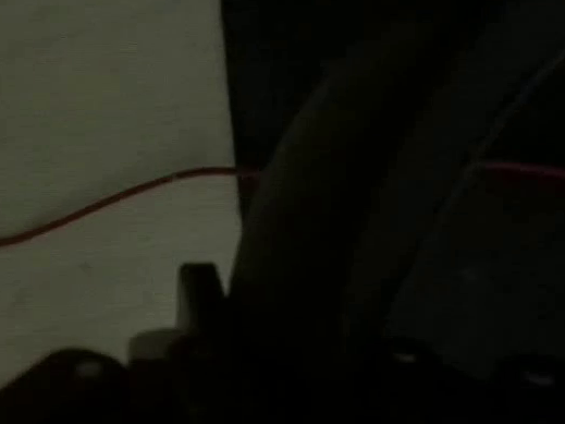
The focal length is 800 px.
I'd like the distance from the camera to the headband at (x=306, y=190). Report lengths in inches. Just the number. 5.0
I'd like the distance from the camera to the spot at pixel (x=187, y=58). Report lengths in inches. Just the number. 12.2
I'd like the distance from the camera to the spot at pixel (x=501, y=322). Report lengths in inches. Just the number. 12.2
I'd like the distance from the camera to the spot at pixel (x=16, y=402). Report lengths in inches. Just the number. 4.4
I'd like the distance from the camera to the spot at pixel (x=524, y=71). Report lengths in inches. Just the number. 5.0
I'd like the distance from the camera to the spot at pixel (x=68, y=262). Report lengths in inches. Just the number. 13.7
